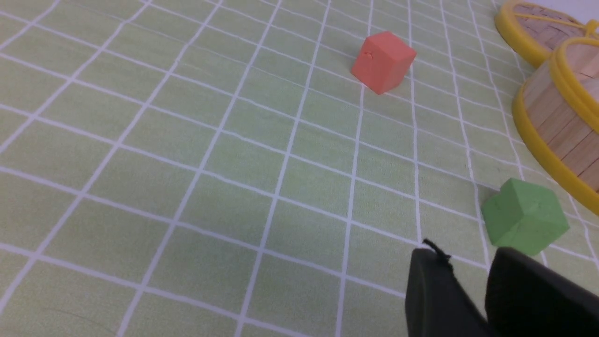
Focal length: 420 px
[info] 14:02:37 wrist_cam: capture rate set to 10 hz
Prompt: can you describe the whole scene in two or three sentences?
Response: the camera looks across a pale greenish surface marked with a grid of light lines. a red block sits near the top and a green one sits over on the right, close to the dark gripper at the bottom. two round, tan containers with yellowish trim are partly visible in the upper right corner.

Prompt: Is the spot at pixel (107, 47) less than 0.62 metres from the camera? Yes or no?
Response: yes

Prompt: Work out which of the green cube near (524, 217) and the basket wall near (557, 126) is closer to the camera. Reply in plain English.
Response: In the depth comparison of the green cube near (524, 217) and the basket wall near (557, 126), the closer one is the green cube.

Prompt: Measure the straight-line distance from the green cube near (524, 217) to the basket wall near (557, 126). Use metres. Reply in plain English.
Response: From the green cube near (524, 217) to the basket wall near (557, 126) it is 0.141 metres.

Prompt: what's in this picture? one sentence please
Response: a pale green tiled surface with a red block, a green block, two round tan containers with yellowish rims at the right, and a black gripper at the bottom edge.

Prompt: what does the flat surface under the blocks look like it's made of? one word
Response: tile

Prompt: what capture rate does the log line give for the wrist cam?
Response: the log gives a capture rate of 10 hz.

